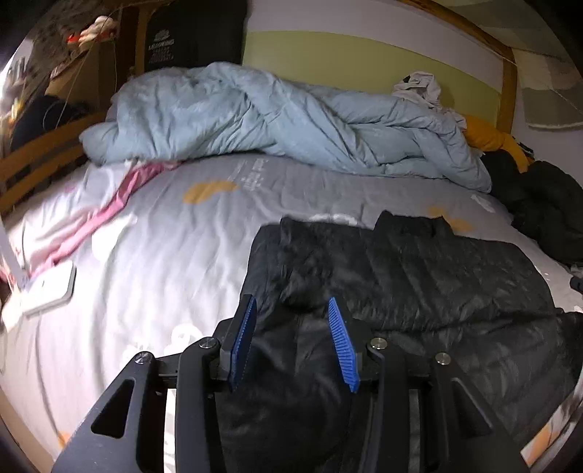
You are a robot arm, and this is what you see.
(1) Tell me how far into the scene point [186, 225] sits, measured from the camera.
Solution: Approx. 0.372 m
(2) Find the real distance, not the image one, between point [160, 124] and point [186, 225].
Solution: Approx. 0.383 m
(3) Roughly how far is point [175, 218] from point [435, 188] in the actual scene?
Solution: Approx. 0.732 m
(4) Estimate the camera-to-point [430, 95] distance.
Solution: Approx. 0.648 m
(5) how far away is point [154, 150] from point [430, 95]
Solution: Approx. 1.032 m
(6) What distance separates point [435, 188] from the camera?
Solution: Approx. 0.603 m
